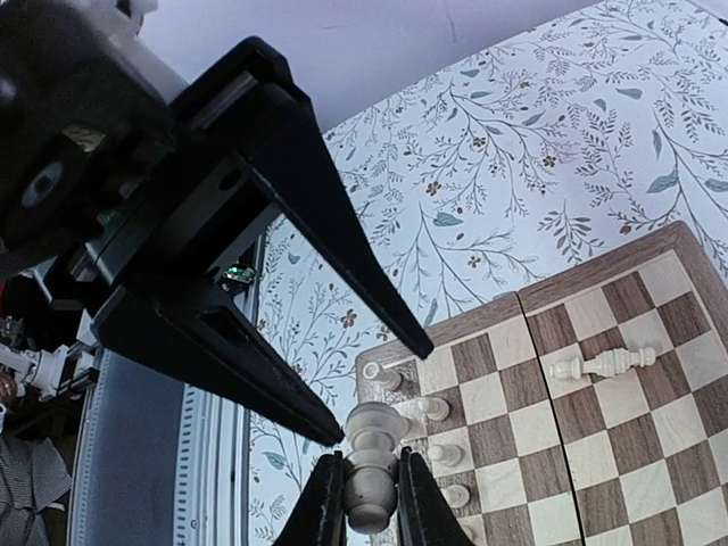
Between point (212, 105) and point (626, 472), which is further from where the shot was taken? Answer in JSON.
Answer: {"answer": "point (626, 472)"}
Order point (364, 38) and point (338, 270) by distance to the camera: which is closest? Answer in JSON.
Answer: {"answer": "point (338, 270)"}
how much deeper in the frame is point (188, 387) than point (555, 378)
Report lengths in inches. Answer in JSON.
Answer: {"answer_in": 10.1}
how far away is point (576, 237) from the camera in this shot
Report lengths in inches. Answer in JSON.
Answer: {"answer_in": 11.3}
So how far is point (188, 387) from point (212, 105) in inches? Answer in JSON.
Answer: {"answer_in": 18.6}
